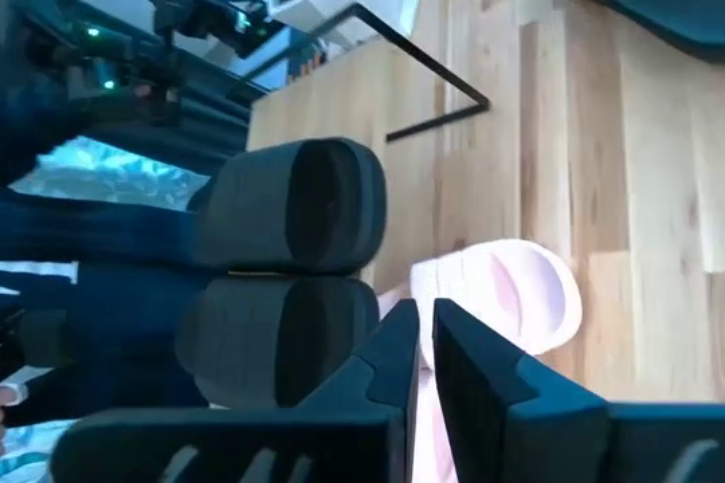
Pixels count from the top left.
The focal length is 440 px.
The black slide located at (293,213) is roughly 9.0 cm across.
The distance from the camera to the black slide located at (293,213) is 28.9 cm.
